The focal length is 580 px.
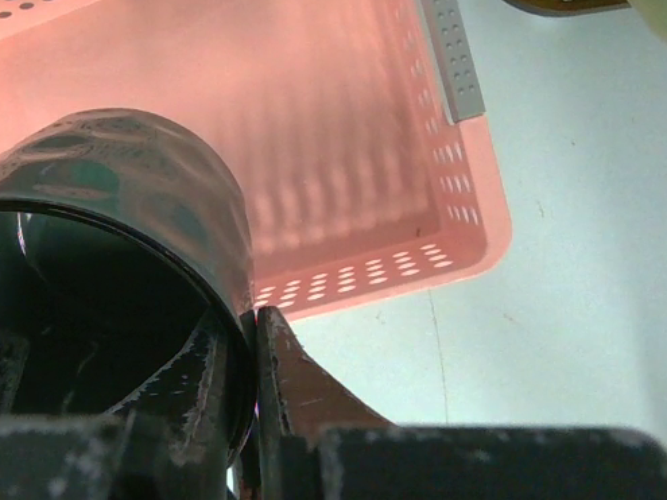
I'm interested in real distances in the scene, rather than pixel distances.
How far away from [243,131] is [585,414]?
25.2cm

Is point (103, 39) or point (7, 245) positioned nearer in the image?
point (7, 245)

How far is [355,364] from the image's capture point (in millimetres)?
349

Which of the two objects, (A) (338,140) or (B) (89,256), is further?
(A) (338,140)

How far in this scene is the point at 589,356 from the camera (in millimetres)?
344

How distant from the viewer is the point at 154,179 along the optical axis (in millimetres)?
125

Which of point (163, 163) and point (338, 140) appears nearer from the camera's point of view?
point (163, 163)

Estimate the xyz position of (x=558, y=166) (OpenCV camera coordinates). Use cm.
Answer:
(11.9, -4.5, 33.3)

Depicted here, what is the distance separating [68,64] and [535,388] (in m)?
0.334

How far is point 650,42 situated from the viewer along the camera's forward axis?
324 millimetres

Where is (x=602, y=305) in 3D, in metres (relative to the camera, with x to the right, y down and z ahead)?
(0.145, 0.030, 0.341)

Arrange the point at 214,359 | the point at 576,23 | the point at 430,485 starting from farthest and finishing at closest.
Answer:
the point at 576,23 > the point at 214,359 > the point at 430,485

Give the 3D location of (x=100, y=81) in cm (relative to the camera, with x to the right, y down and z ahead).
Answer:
(-14.0, -10.2, 33.2)

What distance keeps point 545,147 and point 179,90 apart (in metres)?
0.206

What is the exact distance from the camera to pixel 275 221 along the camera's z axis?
339mm

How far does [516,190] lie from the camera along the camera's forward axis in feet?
1.099

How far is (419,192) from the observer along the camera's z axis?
0.335m

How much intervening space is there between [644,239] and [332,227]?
0.544ft

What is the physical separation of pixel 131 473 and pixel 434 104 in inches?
10.71

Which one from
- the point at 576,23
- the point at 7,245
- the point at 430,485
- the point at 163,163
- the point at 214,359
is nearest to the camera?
the point at 430,485

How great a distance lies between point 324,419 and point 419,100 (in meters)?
0.255

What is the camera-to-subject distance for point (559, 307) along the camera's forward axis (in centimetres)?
34.2

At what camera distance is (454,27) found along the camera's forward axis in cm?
24.9
